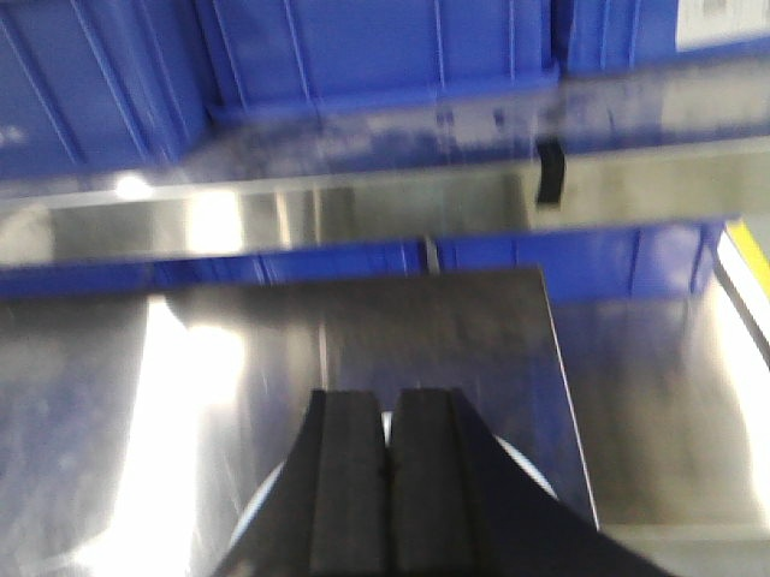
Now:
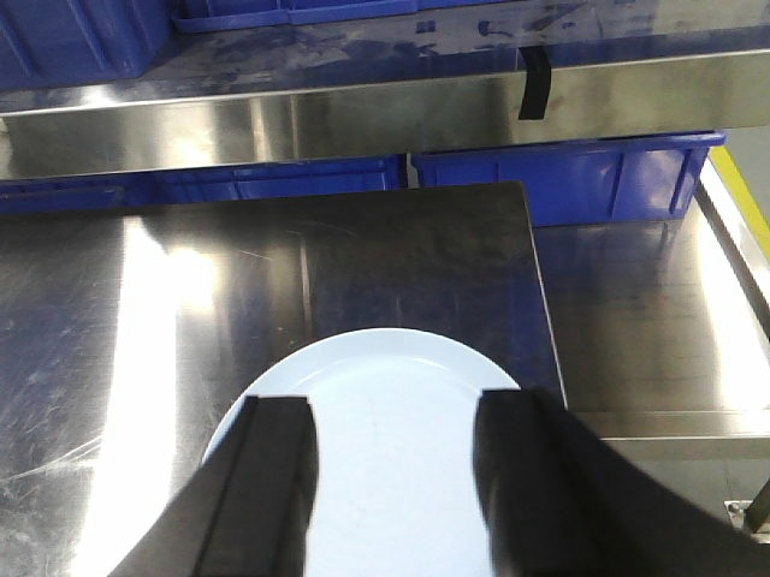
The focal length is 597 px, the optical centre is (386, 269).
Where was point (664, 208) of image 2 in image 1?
[684, 286]
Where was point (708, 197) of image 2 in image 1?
[727, 276]
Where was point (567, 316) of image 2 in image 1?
[589, 396]
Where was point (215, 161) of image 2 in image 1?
[243, 245]
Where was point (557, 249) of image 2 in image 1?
[577, 326]
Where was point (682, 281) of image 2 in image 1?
[707, 362]
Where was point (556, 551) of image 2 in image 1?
on the gripper
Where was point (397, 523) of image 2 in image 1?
out of view
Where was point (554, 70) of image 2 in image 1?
[569, 162]
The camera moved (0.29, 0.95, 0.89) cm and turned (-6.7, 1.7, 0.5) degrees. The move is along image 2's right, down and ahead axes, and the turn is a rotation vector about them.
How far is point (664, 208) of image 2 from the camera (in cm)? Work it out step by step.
In image 1: (684, 286)
Lens distortion: small
Corrected for the turn = (684, 286) rotated by (6.7, -1.7, -0.5) degrees = (663, 214)
Parallax in y = 214 - 208 = 6 px, too small to triangulate
Depth by eye ~ 101.5 cm
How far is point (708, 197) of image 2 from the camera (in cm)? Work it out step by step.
In image 1: (727, 276)
Lens distortion: small
Corrected for the turn = (727, 276) rotated by (6.7, -1.7, -0.5) degrees = (705, 204)
Parallax in y = 204 - 197 = 7 px, too small to triangulate
Depth by eye ~ 106.6 cm
